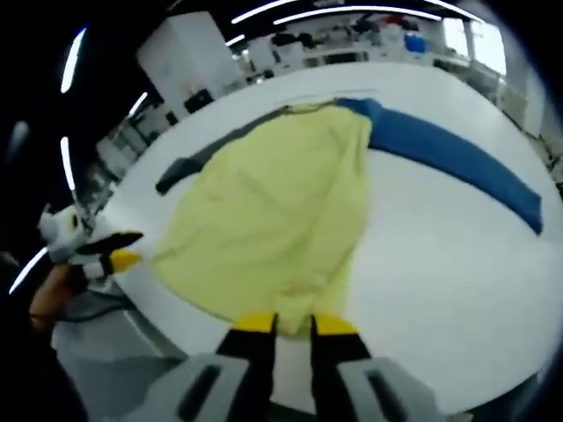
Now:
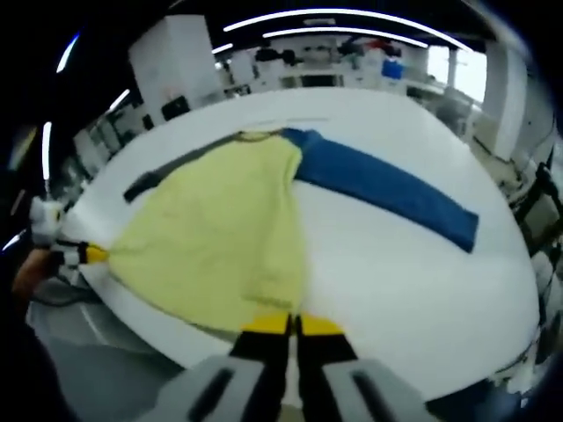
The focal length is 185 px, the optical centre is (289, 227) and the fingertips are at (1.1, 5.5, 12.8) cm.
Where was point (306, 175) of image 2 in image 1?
[378, 143]
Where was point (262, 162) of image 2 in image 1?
[323, 133]
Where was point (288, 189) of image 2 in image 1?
[360, 159]
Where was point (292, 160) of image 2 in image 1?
[362, 128]
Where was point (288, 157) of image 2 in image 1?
[354, 126]
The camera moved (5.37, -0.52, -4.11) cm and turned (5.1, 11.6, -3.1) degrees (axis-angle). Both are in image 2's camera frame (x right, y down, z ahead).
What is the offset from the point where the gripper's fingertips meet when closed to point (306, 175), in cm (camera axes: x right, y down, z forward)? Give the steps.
In image 1: (378, 143)
Lens distortion: too large to triangulate
Depth by eye ≈ 27.6 cm
Right of the camera ≈ 2.6 cm
Down from the camera ≈ -8.1 cm
From the fingertips = (right, down, depth) − fingertips = (2.6, -8.1, 27.6) − (1.1, 5.5, 12.8) = (1.5, -13.6, 14.8) cm
Between the fingers? no
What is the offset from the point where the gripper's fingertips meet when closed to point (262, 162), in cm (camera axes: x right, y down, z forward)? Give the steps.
In image 1: (323, 133)
Lens distortion: too large to triangulate
Depth by eye ≈ 31.8 cm
Right of the camera ≈ -4.9 cm
Down from the camera ≈ -11.9 cm
From the fingertips = (right, down, depth) − fingertips = (-4.9, -11.9, 31.8) − (1.1, 5.5, 12.8) = (-6.0, -17.4, 19.0) cm
Between the fingers? no
